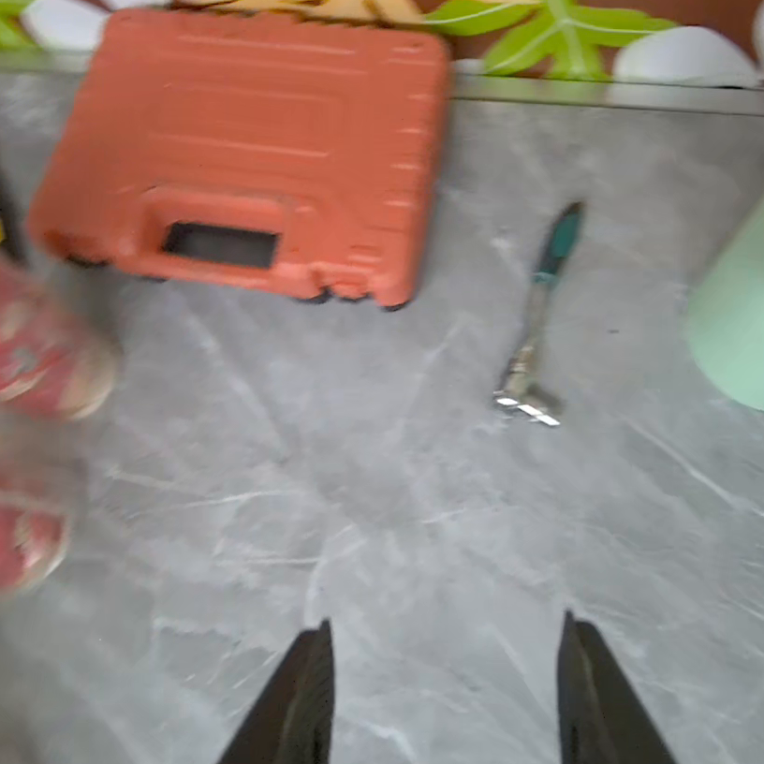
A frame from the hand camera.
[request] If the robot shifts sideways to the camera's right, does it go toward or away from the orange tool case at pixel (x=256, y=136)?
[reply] away from
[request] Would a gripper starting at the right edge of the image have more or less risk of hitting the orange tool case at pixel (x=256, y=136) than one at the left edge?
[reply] less
